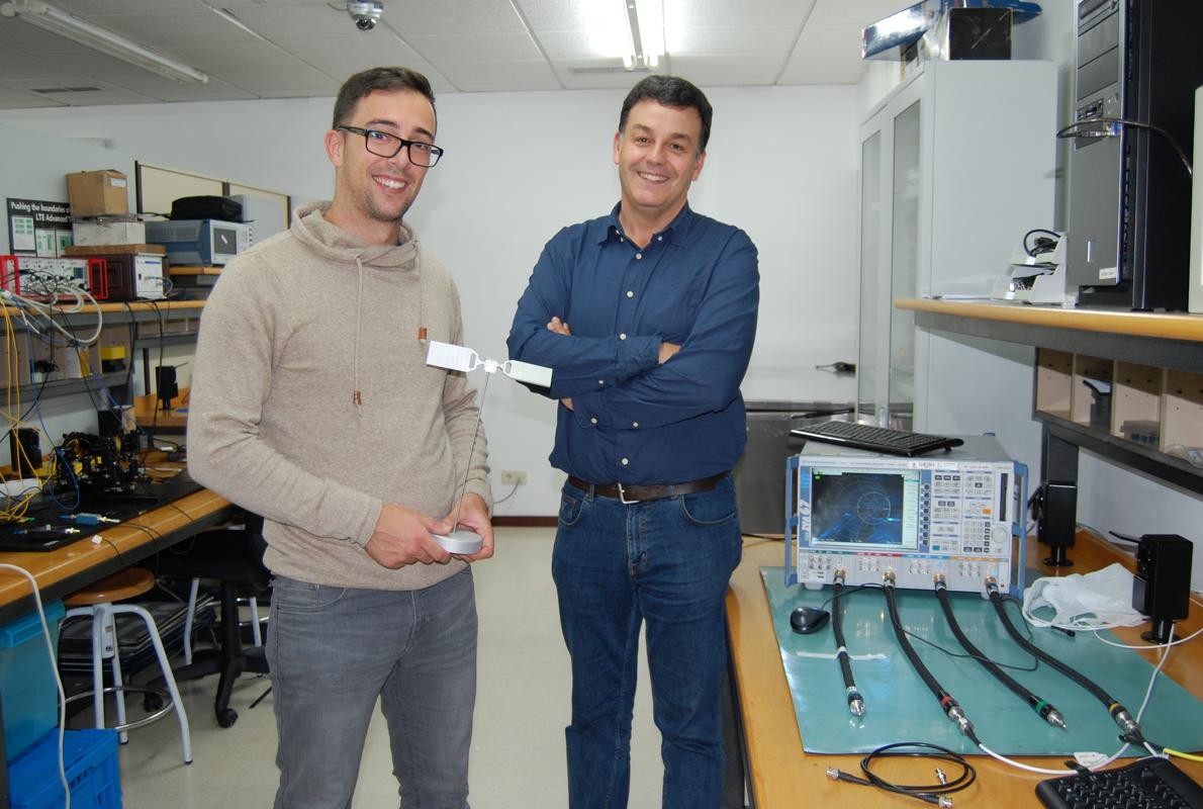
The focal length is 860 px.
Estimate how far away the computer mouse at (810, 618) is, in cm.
168.5
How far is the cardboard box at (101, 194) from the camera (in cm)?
331.6
